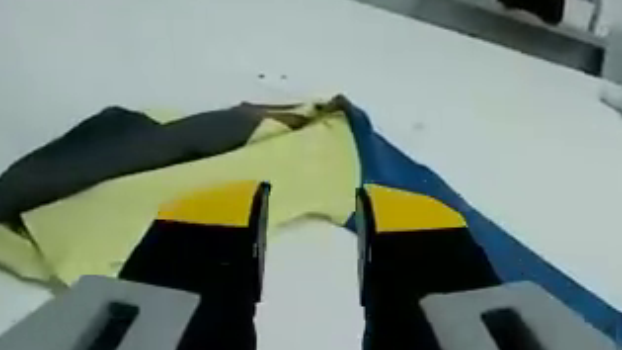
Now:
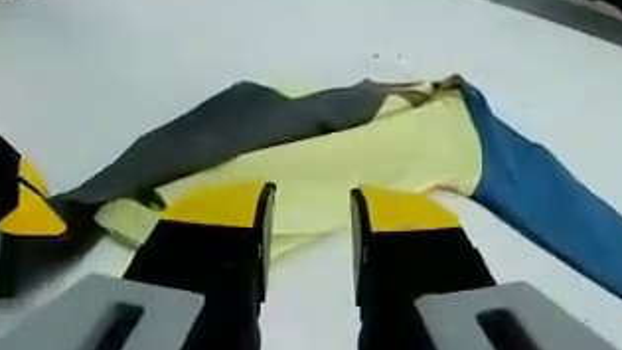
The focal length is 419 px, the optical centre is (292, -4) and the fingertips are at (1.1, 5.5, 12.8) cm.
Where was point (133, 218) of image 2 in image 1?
[2, 243]
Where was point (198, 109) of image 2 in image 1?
[68, 135]
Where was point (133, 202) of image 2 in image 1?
[2, 227]
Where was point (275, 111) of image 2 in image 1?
[143, 137]
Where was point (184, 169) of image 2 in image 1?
[47, 195]
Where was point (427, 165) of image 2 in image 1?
[299, 191]
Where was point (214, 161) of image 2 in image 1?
[75, 188]
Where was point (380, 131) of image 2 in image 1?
[252, 156]
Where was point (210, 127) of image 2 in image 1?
[77, 153]
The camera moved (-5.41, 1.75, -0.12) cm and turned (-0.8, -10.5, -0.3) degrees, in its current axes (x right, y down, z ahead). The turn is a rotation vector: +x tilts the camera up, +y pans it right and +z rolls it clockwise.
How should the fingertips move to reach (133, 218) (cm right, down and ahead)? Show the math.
Match in image 1: (2, 243)
Lens distortion: too large to triangulate
Depth by eye ≈ 23.2 cm
Right of the camera ≈ -10.4 cm
Down from the camera ≈ 14.5 cm
From the fingertips = (right, down, depth) - fingertips = (-10.4, 14.5, 23.2) - (1.1, 5.5, 12.8) = (-11.5, 9.0, 10.4) cm
Between the fingers? no
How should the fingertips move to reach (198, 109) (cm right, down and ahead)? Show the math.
Match in image 1: (68, 135)
Lens distortion: too large to triangulate
Depth by eye ≈ 36.5 cm
Right of the camera ≈ -8.6 cm
Down from the camera ≈ 10.3 cm
From the fingertips = (right, down, depth) - fingertips = (-8.6, 10.3, 36.5) - (1.1, 5.5, 12.8) = (-9.7, 4.8, 23.7) cm
Between the fingers? no
